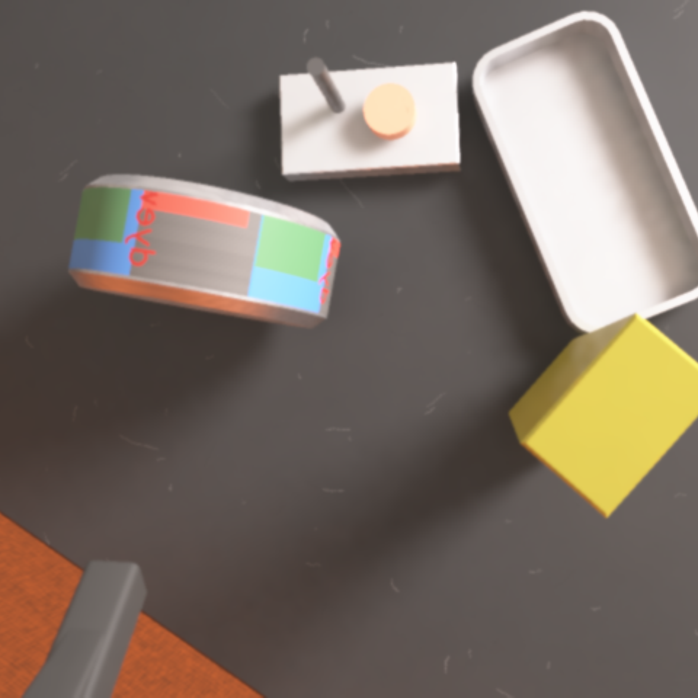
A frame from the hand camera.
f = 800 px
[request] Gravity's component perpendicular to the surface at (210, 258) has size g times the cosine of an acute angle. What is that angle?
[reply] Around 23 degrees.
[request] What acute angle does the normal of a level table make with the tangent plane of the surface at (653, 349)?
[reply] Around 90 degrees.
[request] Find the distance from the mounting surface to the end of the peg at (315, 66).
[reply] Around 3.9 centimeters.
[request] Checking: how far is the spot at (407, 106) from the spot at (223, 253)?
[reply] Around 10.0 centimeters.
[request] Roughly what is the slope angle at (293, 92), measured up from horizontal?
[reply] Around 0 degrees.
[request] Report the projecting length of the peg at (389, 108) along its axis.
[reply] Around 0.7 centimeters.
